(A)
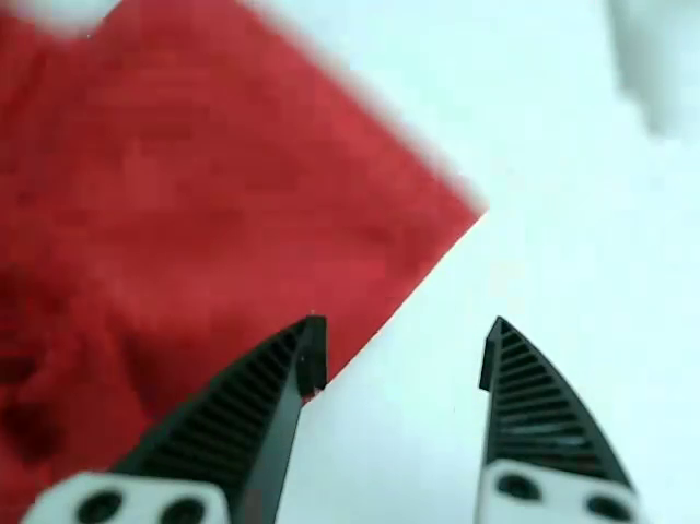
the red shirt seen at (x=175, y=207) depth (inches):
6.4
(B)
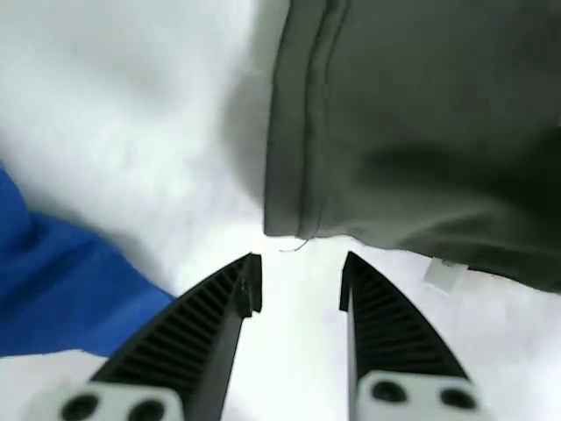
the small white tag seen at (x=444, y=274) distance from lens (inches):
7.9
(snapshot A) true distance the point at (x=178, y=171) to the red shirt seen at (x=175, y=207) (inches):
0.5
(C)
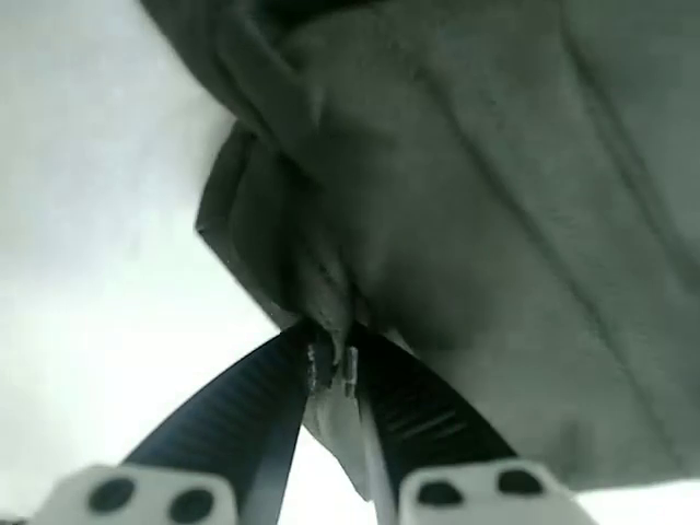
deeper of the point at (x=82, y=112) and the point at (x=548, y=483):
point at (x=82, y=112)
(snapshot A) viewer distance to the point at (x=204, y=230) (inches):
6.4
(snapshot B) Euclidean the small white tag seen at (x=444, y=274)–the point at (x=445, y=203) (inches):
1.8
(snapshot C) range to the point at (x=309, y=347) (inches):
4.7
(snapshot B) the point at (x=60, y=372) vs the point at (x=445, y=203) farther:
point at (x=60, y=372)
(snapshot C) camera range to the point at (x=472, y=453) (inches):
3.3
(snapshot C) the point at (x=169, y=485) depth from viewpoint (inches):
2.9
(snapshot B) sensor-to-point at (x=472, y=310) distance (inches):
8.3
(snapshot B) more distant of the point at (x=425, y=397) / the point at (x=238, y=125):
point at (x=238, y=125)
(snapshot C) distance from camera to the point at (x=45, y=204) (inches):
5.0
